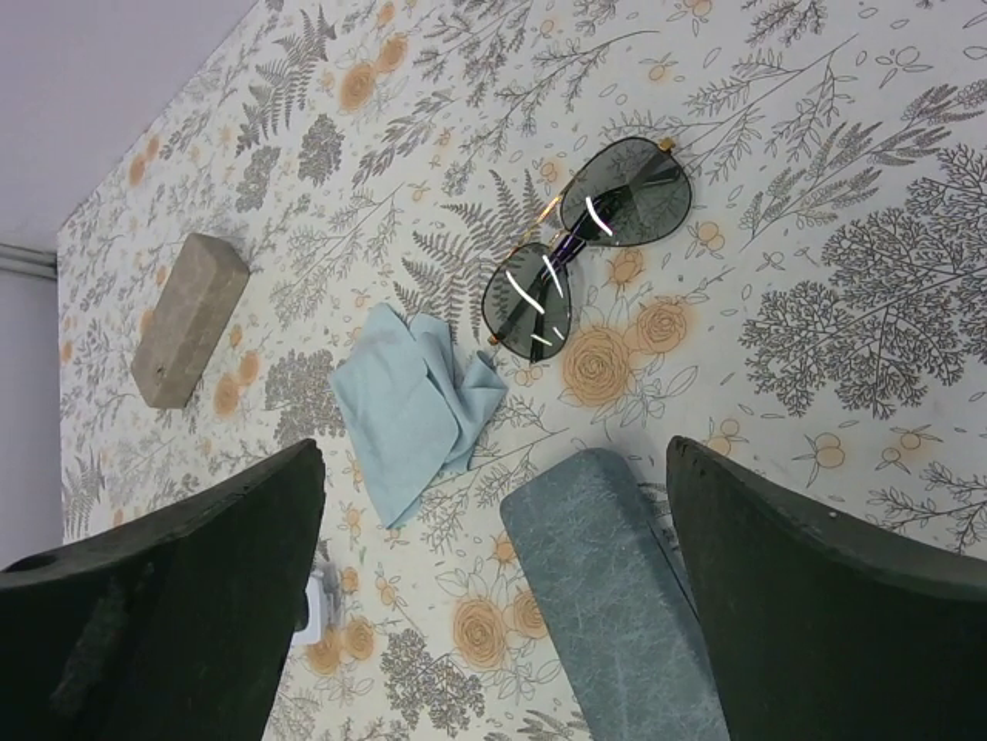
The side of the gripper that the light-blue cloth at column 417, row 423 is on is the left.
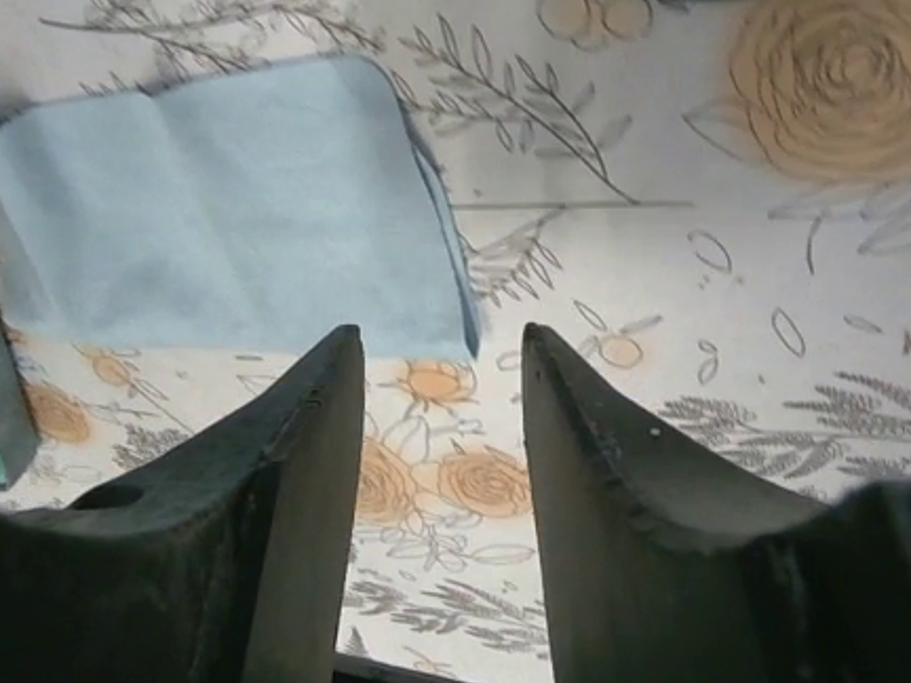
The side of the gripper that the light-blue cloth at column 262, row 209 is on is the left.
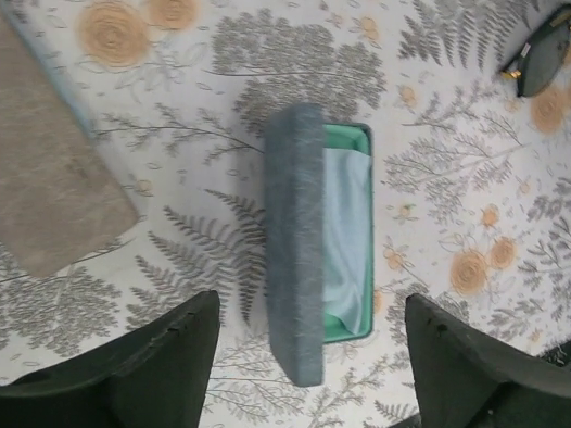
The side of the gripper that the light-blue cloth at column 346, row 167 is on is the right.
